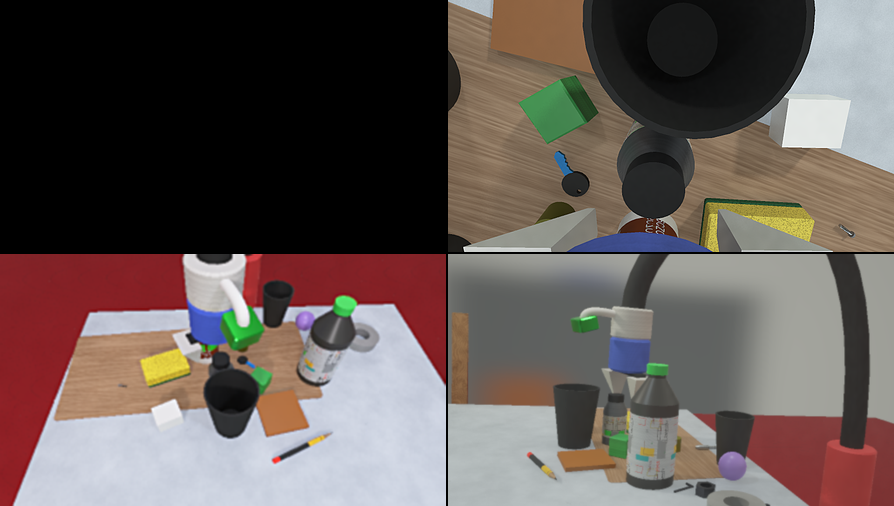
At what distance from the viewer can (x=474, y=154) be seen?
8.50 inches

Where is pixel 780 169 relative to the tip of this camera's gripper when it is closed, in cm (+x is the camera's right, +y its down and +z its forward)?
(10.0, -1.3, 8.5)

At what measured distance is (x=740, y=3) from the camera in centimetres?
13.7

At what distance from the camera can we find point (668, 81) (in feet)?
0.579

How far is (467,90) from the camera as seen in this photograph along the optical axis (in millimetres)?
202

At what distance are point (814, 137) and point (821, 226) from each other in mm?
103

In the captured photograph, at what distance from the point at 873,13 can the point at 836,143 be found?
9.9 centimetres

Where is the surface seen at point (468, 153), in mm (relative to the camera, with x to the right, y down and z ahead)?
(-165, 23, 216)

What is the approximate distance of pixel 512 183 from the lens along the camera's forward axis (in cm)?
22.3

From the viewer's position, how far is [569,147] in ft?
0.707

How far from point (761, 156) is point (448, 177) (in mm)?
263

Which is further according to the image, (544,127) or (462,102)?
(462,102)

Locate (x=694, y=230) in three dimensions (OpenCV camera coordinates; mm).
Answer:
(21, 95, 239)

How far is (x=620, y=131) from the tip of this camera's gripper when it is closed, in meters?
0.093

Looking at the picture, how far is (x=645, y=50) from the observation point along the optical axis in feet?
0.599

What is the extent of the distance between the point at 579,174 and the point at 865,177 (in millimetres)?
244

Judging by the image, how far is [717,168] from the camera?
223 mm

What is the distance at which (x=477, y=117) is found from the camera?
208 millimetres

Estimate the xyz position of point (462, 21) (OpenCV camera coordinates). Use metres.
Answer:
(-0.149, -0.075, 0.189)

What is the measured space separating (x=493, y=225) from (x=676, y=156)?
0.660 ft

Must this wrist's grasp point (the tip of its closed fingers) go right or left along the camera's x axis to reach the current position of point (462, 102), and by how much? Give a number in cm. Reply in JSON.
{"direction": "left", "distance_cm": 15.4}

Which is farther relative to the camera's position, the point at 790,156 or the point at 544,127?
the point at 790,156

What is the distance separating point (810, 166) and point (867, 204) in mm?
67
